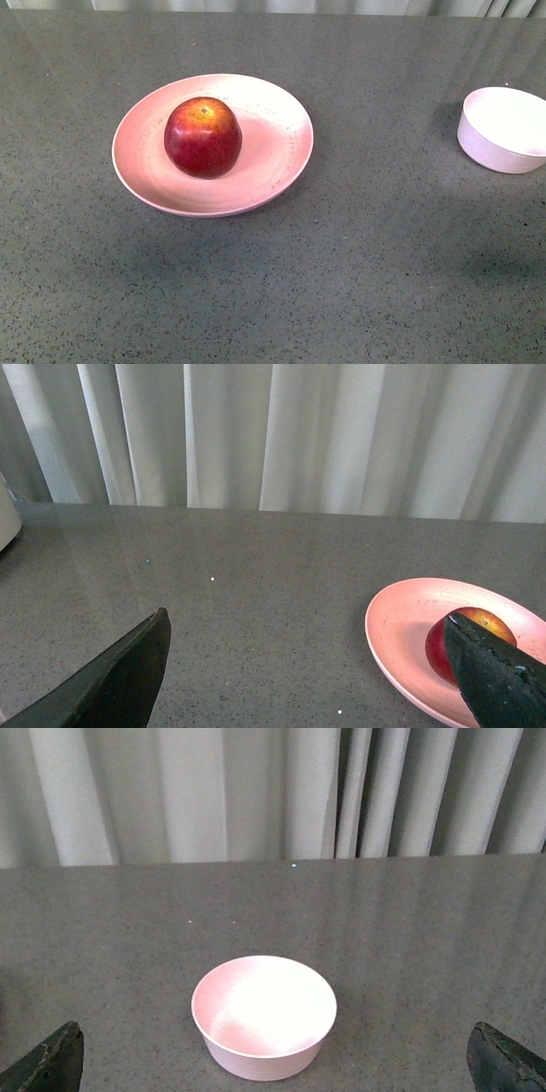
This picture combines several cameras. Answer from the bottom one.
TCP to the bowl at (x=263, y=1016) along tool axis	26cm
